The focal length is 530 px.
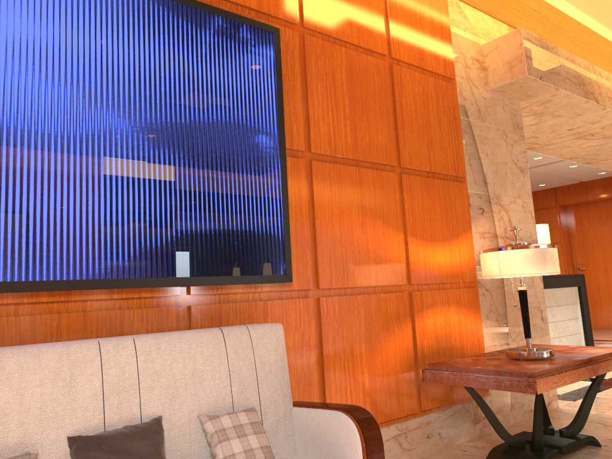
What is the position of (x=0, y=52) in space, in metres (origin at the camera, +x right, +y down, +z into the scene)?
(-1.21, -0.62, 2.10)

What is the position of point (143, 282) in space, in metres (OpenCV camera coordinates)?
(-0.71, 0.33, 2.31)

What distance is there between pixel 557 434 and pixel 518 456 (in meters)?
0.52

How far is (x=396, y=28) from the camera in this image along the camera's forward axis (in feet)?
12.6

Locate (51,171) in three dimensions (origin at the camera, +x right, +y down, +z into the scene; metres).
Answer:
(-1.03, -0.15, 2.15)

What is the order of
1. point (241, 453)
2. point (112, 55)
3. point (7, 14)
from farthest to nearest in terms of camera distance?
point (112, 55)
point (7, 14)
point (241, 453)

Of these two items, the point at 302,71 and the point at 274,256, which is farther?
the point at 302,71

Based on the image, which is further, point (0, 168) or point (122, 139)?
point (122, 139)

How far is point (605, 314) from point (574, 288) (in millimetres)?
3499

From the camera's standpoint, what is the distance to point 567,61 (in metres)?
4.89

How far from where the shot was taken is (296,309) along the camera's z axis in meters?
2.88

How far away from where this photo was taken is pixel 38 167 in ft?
6.97

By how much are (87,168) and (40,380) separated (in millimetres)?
872

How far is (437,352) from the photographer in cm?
356

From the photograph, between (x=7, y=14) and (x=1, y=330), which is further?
(x=7, y=14)

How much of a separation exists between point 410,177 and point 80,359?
2459mm

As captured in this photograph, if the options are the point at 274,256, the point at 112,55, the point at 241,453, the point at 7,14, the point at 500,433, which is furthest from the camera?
the point at 500,433

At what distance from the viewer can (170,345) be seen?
213cm

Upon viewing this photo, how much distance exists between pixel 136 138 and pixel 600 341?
362 inches

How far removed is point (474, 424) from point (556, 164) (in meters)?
6.09

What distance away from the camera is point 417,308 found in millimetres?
3500

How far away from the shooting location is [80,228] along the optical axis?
2188mm

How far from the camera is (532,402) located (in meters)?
4.26
